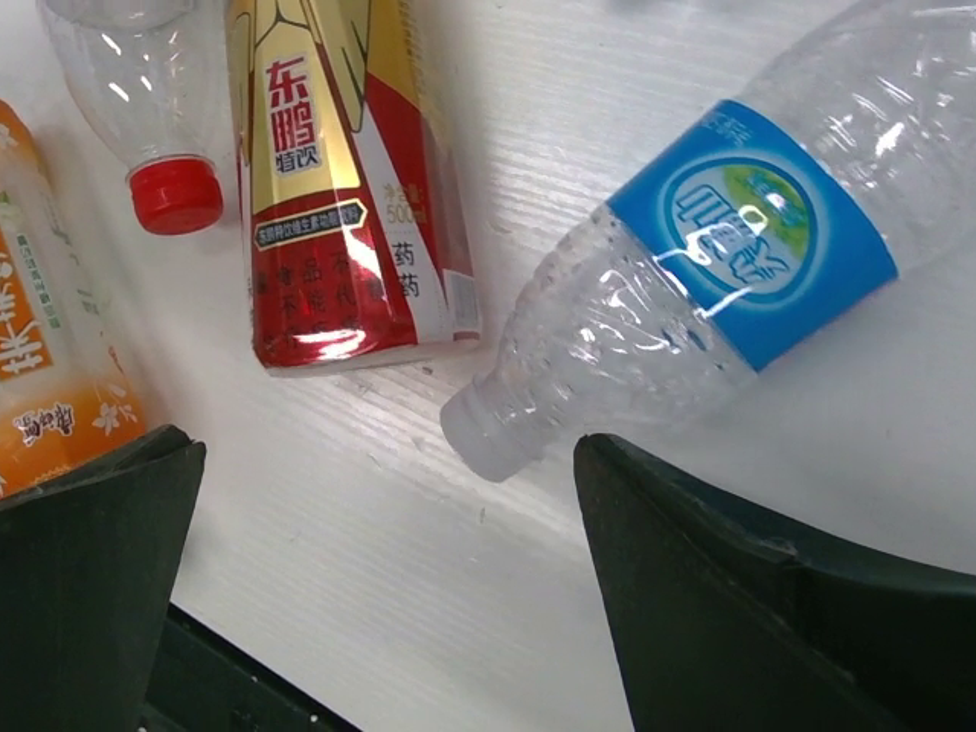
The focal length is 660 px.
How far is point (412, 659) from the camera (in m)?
0.252
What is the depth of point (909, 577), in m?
0.069
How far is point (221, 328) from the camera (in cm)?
28.0
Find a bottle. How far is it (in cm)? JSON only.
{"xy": [834, 176], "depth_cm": 14.5}
